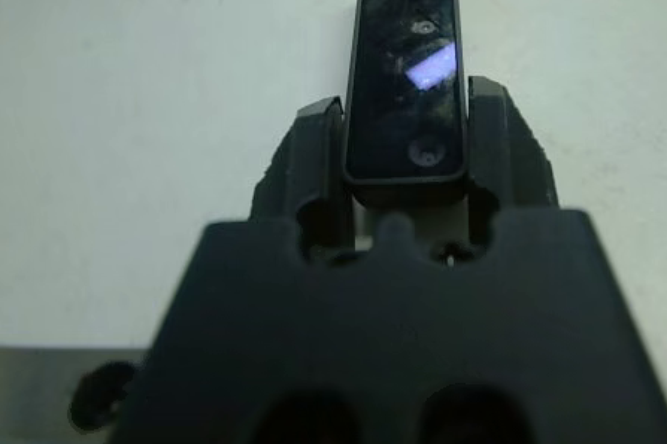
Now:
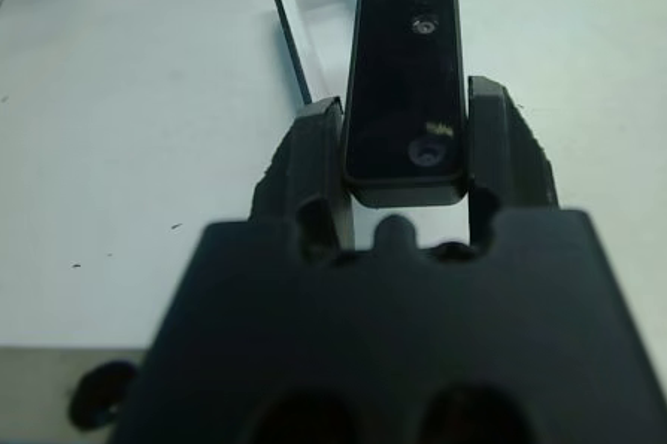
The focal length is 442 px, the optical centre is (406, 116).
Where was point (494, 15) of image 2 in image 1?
out of view
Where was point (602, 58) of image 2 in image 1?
out of view
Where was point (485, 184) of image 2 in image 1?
on the gripper
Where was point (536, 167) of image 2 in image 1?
on the gripper
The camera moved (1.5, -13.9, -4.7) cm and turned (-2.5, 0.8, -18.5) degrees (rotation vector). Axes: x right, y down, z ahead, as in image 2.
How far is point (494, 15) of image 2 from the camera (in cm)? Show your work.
Match in image 1: out of view, so can't triangulate
Depth ≈ 22.9 cm
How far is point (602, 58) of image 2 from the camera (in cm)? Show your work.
Match in image 1: out of view, so can't triangulate
Depth ≈ 21.5 cm
